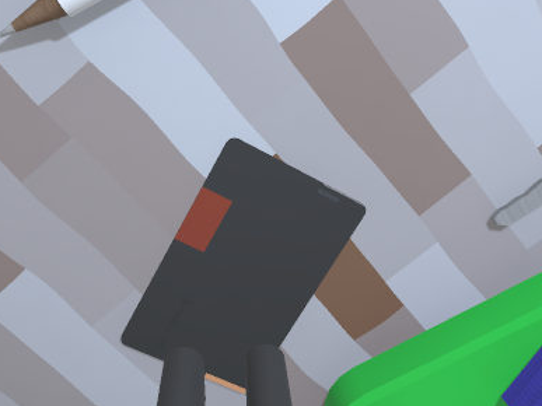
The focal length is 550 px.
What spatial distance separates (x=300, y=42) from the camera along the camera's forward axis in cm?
17.1

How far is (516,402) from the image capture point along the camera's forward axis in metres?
0.214

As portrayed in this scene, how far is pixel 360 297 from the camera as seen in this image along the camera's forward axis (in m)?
0.203

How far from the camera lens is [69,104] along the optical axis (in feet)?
0.551

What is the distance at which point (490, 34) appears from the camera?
0.178 meters

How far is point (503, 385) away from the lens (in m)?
0.221

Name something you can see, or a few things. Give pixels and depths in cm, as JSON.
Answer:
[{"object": "card", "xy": [242, 262], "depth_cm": 19.2}]

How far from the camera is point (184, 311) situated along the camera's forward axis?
195 millimetres

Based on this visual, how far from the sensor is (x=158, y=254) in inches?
7.40

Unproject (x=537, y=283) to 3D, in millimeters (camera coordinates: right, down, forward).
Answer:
(95, 29, 205)
